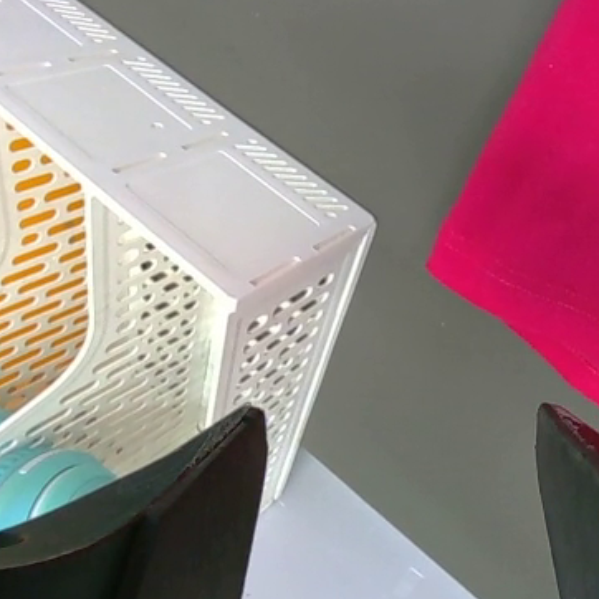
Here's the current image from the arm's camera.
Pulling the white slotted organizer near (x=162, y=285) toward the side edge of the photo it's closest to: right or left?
Left
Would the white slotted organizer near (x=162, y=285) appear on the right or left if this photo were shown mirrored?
Right
